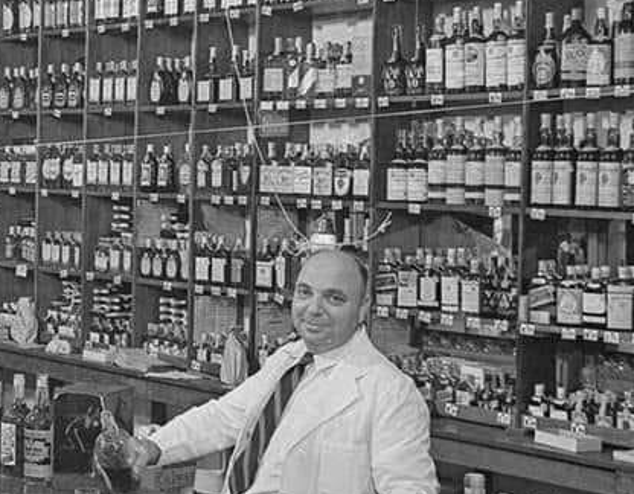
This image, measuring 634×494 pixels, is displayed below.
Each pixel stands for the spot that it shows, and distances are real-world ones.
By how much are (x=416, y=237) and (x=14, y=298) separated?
3.02 meters

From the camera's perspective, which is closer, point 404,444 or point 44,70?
point 404,444

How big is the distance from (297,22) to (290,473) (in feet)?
10.5

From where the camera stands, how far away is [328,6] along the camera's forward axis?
602 centimetres

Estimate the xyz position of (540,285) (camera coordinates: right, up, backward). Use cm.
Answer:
(81, -14, -501)

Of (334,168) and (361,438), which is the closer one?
(361,438)

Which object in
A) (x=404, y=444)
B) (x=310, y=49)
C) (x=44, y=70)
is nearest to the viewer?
(x=404, y=444)

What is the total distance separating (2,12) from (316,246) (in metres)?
2.93

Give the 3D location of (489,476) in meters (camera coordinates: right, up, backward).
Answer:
(0.66, -0.87, -5.16)

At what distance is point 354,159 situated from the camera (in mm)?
5758

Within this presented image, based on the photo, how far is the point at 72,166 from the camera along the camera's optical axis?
725 cm

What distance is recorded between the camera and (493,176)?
5200 millimetres

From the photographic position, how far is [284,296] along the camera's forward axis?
608 centimetres

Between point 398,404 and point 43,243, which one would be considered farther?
point 43,243

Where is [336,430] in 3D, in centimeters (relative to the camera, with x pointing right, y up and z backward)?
(5, -47, -345)

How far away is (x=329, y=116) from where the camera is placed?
19.7 ft

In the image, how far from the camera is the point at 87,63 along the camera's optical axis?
7133 mm

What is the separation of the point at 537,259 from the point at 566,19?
89cm

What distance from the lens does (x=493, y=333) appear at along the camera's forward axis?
16.9 ft

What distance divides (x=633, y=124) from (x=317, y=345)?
6.35ft

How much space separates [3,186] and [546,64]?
3780 millimetres

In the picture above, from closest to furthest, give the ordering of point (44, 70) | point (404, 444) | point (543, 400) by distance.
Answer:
1. point (404, 444)
2. point (543, 400)
3. point (44, 70)

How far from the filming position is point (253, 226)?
6.15 meters
